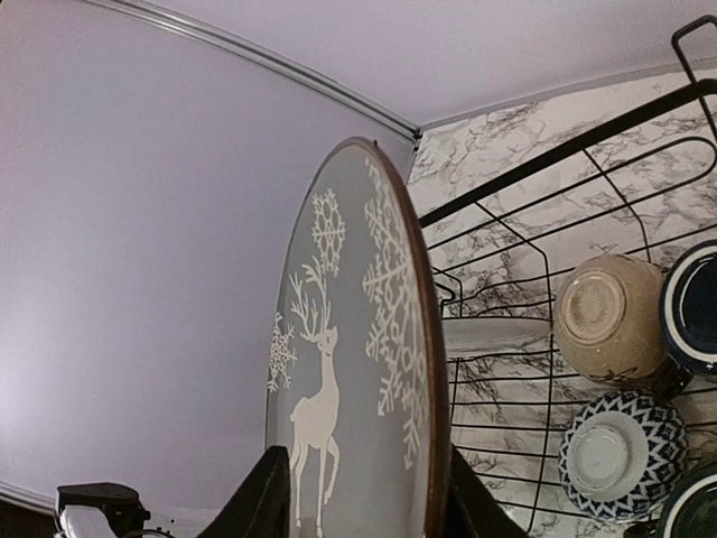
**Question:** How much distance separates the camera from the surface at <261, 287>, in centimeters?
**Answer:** 69.7

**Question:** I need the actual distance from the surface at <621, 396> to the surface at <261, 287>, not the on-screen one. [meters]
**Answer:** 0.596

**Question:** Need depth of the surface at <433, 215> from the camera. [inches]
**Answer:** 14.5

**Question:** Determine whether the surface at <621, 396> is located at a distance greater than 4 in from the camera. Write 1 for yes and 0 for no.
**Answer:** 1

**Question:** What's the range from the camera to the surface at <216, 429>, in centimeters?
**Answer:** 66.6

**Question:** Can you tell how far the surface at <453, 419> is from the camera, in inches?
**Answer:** 17.8

